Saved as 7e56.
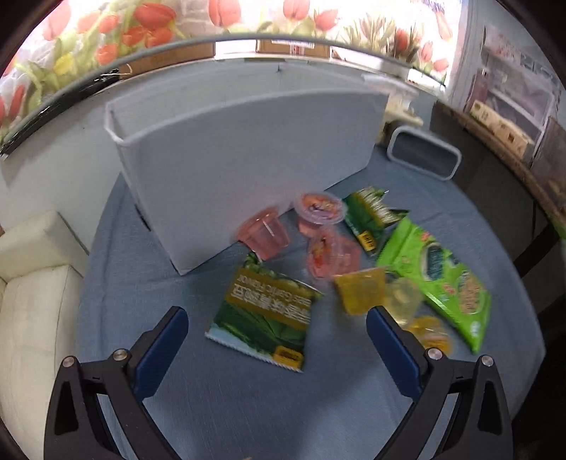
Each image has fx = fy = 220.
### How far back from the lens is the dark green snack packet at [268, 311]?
140 mm.

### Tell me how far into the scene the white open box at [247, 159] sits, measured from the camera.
136 mm.

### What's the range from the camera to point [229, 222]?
165 mm.

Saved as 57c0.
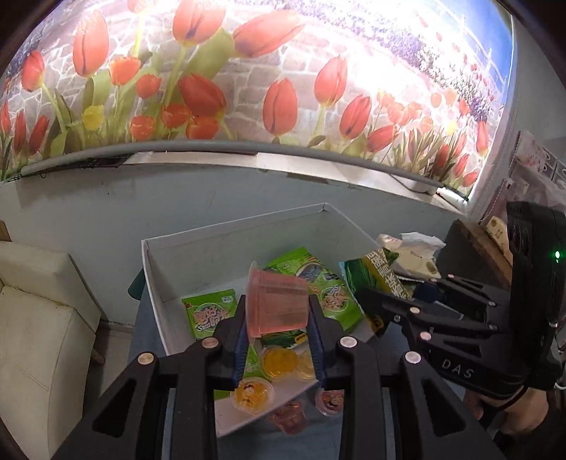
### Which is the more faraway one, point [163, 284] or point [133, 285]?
Point [133, 285].

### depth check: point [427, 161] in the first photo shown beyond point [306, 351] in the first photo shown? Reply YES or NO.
YES.

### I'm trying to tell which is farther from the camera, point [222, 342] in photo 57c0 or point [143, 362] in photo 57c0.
Point [222, 342] in photo 57c0.

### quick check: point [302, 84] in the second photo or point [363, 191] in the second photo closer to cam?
Point [302, 84] in the second photo.

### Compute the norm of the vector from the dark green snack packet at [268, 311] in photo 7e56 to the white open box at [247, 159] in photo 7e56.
102 mm.

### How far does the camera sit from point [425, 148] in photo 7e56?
272 mm.

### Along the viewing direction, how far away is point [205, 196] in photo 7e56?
133 mm.

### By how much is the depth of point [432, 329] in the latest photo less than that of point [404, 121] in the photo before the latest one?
183 mm.

